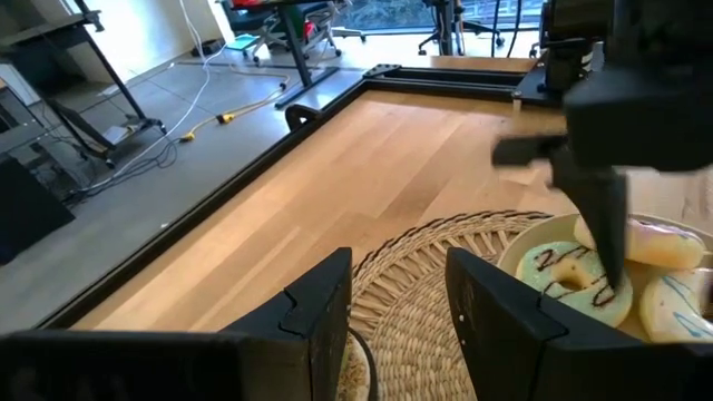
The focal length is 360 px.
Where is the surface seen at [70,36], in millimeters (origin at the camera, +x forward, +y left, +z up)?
(3050, 2469, 1436)

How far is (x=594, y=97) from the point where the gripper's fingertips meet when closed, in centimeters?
11.2

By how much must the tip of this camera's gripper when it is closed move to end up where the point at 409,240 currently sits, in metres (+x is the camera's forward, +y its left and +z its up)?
(0.294, -0.045, -0.021)

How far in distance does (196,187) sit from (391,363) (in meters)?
2.560

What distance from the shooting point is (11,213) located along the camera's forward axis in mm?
2211

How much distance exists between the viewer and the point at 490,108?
601 mm

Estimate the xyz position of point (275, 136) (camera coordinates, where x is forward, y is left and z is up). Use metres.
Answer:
(2.985, 0.696, 0.562)

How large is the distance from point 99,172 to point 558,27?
369.5 cm

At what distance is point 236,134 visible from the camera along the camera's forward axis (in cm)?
317.6

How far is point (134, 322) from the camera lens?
0.402m

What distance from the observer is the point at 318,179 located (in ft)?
1.791

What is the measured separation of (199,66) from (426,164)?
5630 millimetres

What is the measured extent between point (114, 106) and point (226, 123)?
5.397ft

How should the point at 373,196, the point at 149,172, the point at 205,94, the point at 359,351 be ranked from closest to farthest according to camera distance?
the point at 359,351 → the point at 373,196 → the point at 149,172 → the point at 205,94

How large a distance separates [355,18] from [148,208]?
326.6 cm

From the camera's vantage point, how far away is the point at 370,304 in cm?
34.7

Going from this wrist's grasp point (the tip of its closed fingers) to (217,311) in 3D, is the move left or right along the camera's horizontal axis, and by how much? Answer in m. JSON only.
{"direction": "left", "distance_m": 0.164}

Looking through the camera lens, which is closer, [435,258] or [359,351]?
[359,351]

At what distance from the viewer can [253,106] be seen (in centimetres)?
358.0

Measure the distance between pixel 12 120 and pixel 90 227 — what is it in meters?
1.234

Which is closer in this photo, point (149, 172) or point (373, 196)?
point (373, 196)

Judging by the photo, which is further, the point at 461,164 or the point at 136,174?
the point at 136,174

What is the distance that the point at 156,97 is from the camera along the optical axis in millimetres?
4508

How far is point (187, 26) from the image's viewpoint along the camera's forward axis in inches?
201.45

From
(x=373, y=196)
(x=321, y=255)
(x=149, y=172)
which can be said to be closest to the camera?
(x=321, y=255)

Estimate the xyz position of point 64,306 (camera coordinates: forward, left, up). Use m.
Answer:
(0.421, 0.349, -0.121)

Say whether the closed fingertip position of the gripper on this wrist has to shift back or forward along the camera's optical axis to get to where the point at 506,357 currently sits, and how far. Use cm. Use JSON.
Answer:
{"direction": "back", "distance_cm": 4.0}
